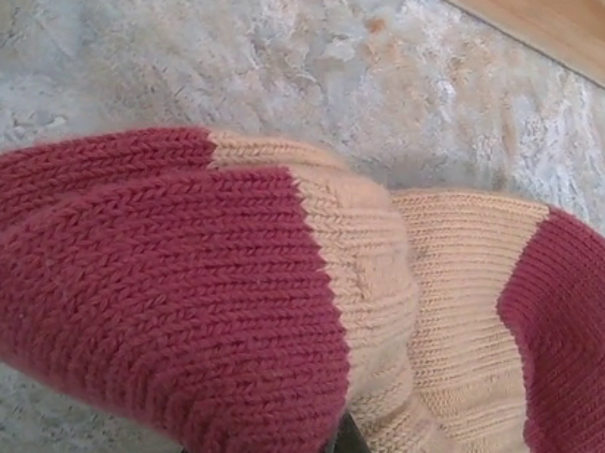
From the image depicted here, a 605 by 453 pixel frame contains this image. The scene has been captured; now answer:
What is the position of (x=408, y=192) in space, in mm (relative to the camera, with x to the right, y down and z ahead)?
(24, -8, 132)

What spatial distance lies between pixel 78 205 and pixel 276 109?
0.070 metres

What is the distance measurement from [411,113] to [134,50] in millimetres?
71

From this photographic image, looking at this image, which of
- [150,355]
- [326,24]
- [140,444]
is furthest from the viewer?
[326,24]

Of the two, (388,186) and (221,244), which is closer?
(221,244)

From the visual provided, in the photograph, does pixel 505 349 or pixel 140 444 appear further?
pixel 505 349

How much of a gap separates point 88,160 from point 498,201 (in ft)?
0.318

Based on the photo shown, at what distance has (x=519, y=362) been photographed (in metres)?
0.142

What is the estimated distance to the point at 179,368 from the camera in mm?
67

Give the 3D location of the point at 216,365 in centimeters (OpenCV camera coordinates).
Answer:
(-1.0, 1.6, 6.7)

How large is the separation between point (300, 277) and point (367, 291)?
1.3 centimetres

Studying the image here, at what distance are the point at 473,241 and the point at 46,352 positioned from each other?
0.099 meters

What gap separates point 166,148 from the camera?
8.2cm

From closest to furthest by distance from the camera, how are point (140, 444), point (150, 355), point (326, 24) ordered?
1. point (150, 355)
2. point (140, 444)
3. point (326, 24)

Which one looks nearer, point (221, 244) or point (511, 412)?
point (221, 244)

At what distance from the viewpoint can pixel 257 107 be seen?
0.131m

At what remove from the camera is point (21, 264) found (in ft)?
0.221

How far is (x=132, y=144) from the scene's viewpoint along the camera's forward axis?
82 mm

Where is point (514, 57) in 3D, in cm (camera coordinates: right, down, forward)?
(6.0, -4.8, 16.6)

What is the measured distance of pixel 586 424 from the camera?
0.458ft

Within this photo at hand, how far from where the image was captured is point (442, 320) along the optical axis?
13.1 cm

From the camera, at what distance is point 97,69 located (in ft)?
0.379
